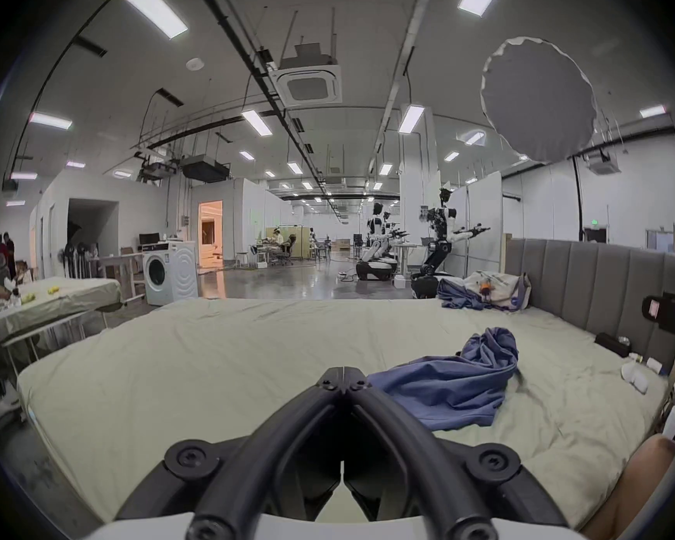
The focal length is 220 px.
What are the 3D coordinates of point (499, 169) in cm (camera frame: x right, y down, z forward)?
(637.9, -406.1, 661.0)

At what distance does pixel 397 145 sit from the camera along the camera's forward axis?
21.278 feet

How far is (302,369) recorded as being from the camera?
0.497 metres

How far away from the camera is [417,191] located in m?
5.902

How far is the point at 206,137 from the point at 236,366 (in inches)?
313.70

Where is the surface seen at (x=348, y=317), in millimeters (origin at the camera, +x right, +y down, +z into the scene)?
(44, 193, 877)

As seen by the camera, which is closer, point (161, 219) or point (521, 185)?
point (161, 219)

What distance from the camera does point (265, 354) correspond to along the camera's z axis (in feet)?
1.843

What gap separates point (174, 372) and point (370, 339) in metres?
0.575

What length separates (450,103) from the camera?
475.3 cm

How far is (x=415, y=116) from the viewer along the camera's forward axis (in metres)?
3.640

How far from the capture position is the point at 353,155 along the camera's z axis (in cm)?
773.1

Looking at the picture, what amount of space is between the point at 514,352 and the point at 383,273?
3914mm

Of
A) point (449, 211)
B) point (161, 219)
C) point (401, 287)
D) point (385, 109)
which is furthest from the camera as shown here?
point (161, 219)

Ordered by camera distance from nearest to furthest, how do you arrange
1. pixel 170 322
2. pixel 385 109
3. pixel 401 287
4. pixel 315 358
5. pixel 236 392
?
pixel 236 392 < pixel 315 358 < pixel 170 322 < pixel 401 287 < pixel 385 109

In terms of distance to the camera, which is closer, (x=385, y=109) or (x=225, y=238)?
(x=385, y=109)

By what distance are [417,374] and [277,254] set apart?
6834 mm

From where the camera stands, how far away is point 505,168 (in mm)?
6368

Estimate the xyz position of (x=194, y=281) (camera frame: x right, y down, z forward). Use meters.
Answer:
(-2.055, 0.155, 2.740)

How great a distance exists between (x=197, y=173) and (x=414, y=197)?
6.891m

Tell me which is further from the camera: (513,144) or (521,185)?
(521,185)

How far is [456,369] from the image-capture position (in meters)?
0.363

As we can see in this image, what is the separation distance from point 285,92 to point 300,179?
5111 mm
